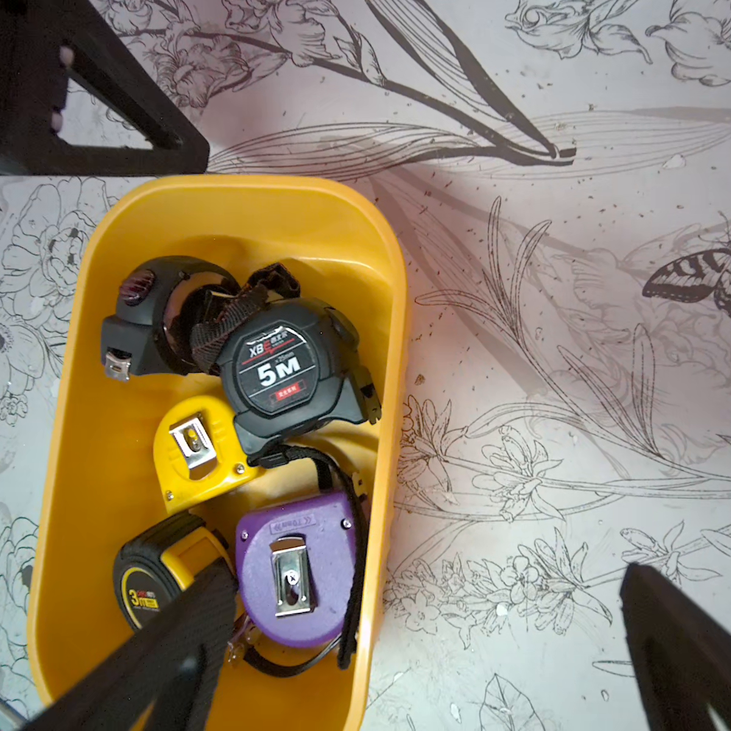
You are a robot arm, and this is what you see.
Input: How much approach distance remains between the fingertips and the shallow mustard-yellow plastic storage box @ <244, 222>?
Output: 6.5 inches
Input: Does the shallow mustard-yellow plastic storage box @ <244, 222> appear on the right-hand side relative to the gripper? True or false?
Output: false
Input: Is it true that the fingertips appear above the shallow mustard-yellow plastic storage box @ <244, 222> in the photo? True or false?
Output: false
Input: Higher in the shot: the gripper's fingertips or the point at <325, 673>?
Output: the gripper's fingertips
